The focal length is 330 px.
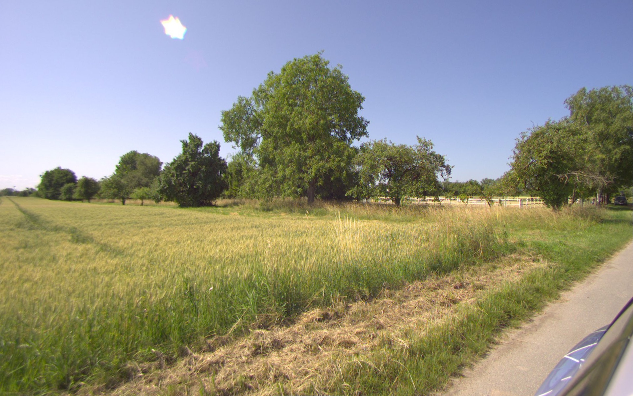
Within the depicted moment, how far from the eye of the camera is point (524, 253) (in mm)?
7315

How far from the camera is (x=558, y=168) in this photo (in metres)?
18.3

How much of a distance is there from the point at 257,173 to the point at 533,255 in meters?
27.4

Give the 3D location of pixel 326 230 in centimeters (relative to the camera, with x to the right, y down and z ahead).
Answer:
(41, 101, 943)

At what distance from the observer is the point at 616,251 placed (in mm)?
8797

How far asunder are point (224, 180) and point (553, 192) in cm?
3134

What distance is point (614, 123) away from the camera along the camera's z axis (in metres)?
39.6

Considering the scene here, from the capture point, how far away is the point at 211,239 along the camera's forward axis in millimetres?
7768

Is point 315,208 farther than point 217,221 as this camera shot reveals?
Yes

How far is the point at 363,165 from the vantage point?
25.6 m

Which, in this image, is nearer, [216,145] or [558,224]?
[558,224]

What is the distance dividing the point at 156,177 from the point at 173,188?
234 cm

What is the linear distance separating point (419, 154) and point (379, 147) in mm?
3097

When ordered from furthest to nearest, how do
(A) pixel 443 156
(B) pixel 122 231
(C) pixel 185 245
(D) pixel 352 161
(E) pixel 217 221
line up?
(D) pixel 352 161 > (A) pixel 443 156 > (E) pixel 217 221 > (B) pixel 122 231 > (C) pixel 185 245

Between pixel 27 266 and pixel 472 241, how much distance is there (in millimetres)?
8345

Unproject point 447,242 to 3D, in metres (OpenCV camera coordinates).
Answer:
(2.69, 0.92, 6.49)

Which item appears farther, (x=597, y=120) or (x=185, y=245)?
(x=597, y=120)

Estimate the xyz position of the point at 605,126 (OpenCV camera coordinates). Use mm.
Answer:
(32798, -7300, 36600)

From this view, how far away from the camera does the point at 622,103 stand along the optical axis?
37.5 meters

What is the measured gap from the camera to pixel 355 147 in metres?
30.7

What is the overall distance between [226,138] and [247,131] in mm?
2197

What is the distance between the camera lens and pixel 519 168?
19.3 metres

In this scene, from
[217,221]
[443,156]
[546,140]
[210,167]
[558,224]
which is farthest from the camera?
[210,167]
